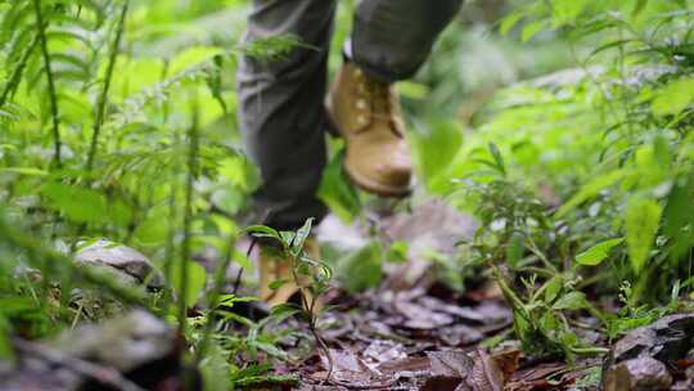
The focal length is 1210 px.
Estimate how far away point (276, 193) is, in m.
2.179
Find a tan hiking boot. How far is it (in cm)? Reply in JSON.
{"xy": [370, 133], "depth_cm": 224.2}
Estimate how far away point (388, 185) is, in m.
2.194
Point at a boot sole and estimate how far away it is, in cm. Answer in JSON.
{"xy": [359, 176], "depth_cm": 222.1}
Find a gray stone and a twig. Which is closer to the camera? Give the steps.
Gray stone: pixel (121, 263), depth ≈ 161.0 cm
Twig: pixel (314, 324), depth ≈ 145.5 cm
Depths: 145.5 < 161.0
Answer: twig
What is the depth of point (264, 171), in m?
2.152
